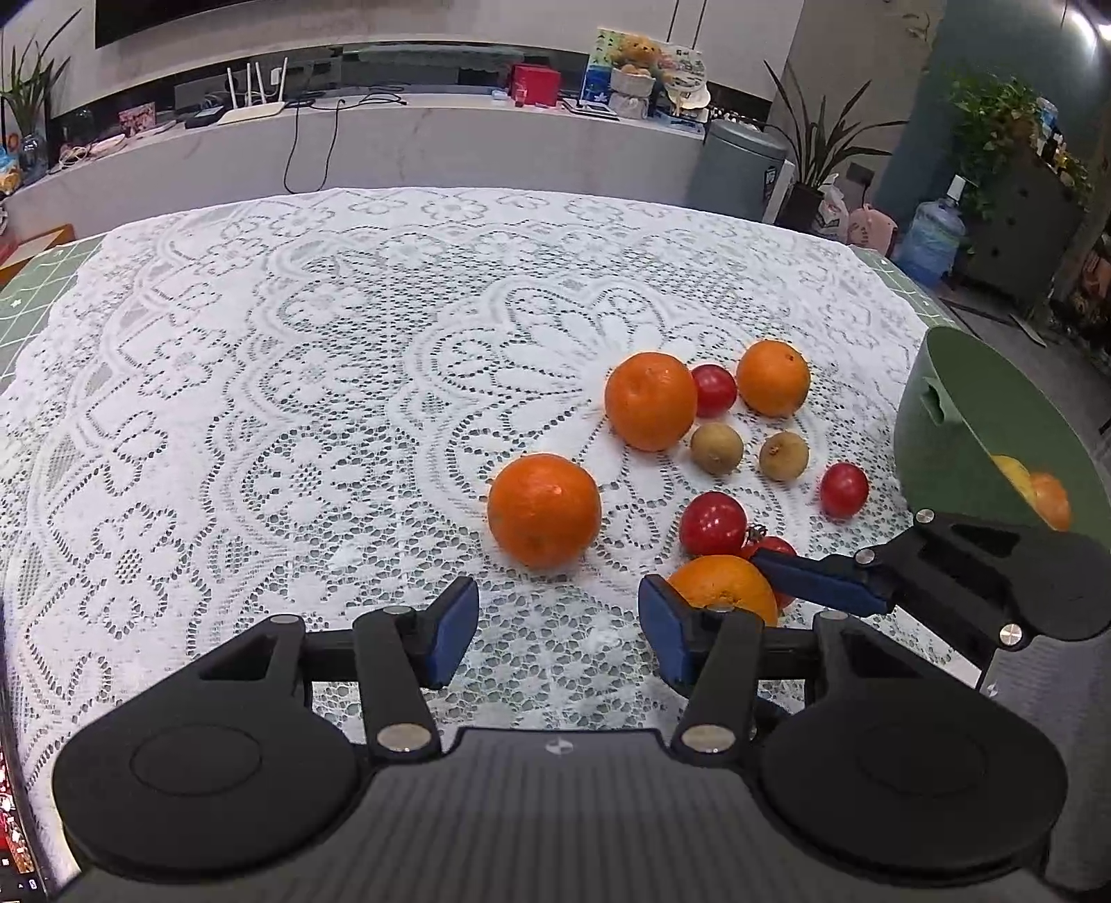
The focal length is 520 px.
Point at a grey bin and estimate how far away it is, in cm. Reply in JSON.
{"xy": [738, 167], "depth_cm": 127.1}
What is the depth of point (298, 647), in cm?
8.3
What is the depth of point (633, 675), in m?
0.184
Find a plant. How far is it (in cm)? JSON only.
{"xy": [819, 151], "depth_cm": 151.8}
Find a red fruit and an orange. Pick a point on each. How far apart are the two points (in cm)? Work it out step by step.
Red fruit: at (715, 522), depth ≈ 20.7 cm
Orange: at (546, 503), depth ≈ 18.3 cm
Gap across the image ≈ 7.0 cm
Depth gap = 20.7 - 18.3 = 2.4 cm
Straight-line distance = √(gap across the image² + depth gap²) = √(7.0² + 2.4²) = 7.4 cm
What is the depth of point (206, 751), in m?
0.048
